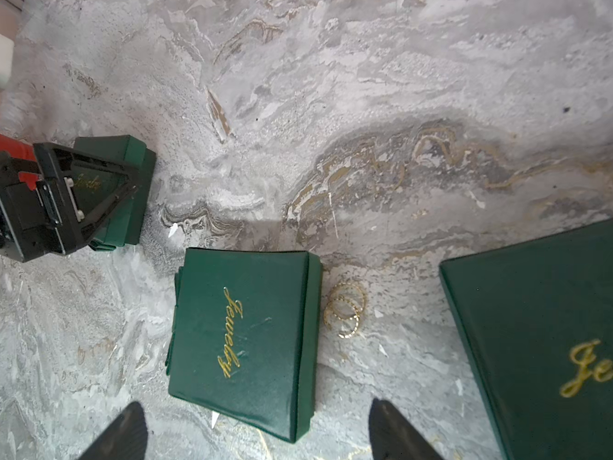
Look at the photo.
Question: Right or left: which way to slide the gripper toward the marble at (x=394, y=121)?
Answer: right

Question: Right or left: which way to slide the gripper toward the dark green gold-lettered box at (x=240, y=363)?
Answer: left

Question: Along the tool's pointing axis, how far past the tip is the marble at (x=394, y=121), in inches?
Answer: 5

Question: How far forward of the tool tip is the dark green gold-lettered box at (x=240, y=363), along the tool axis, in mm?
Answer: 59

